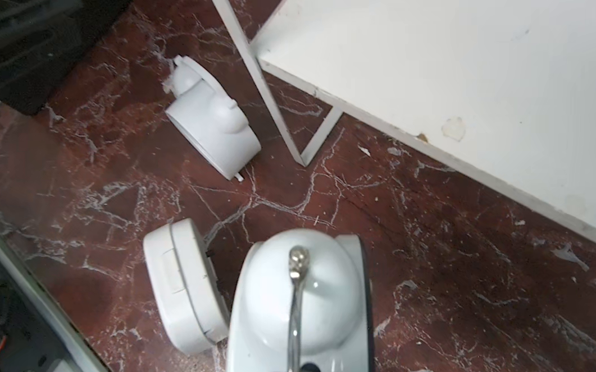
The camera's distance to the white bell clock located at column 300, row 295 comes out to 10 cm.
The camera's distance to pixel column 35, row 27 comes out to 17 cm.
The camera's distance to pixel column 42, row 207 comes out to 44 cm.
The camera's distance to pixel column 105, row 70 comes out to 49 cm.
